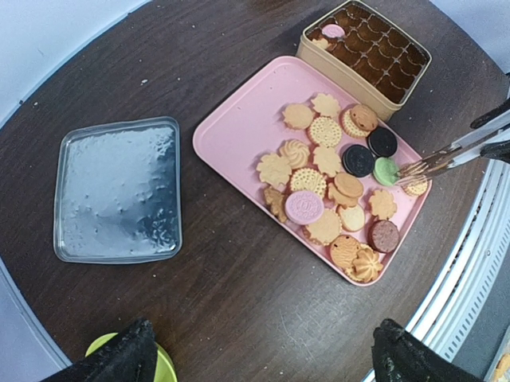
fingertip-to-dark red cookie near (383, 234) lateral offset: 153 mm right.
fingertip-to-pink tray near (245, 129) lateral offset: 27 mm left.
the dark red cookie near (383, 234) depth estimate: 320 mm.
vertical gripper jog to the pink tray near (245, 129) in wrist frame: 29 mm up.
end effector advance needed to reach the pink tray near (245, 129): 294 mm.
